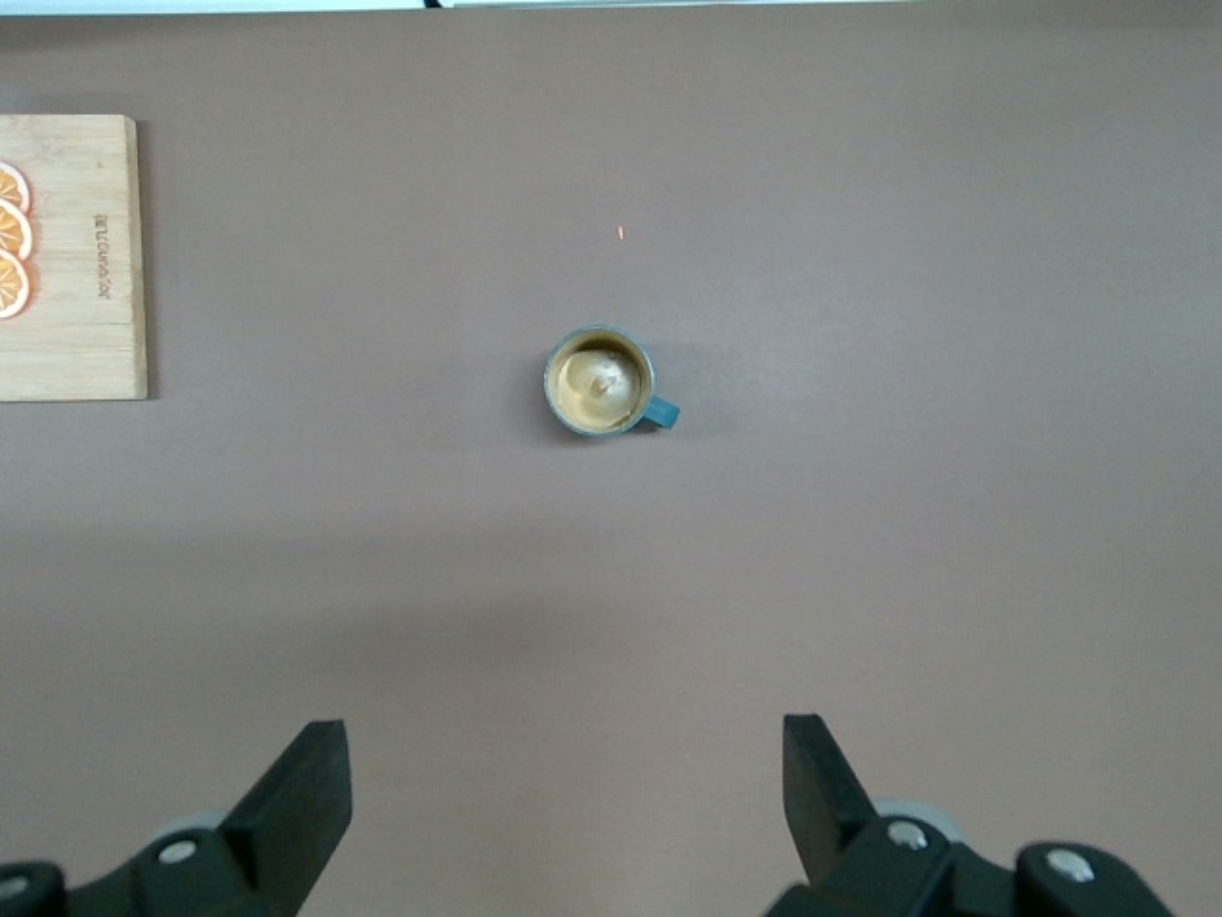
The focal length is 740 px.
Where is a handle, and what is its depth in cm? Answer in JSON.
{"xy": [659, 411], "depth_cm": 61.6}
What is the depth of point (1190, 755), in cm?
66.2
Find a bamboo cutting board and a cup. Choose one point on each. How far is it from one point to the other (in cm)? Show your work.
Bamboo cutting board: pixel (69, 186), depth ≈ 61.4 cm
Cup: pixel (600, 377), depth ≈ 62.5 cm
Gap in the image plane ≈ 47.3 cm
Depth gap = 62.5 − 61.4 = 1.1 cm
Straight-line distance = √(gap in the image plane² + depth gap²) = √(47.3² + 1.1²) = 47.3 cm
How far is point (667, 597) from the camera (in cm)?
65.2
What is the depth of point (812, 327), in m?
0.640
